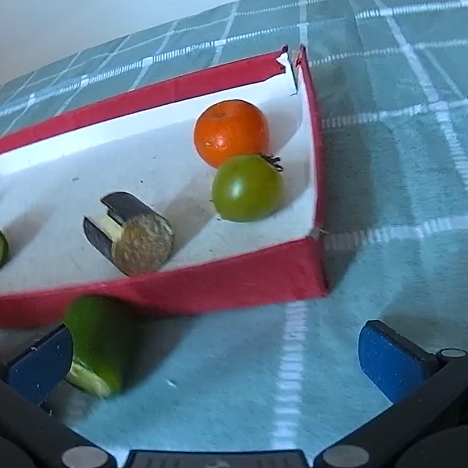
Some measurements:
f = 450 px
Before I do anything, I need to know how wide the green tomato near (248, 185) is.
3.3 cm

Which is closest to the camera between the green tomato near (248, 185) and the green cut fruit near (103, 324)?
the green cut fruit

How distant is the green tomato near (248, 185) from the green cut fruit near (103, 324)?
9.0 cm

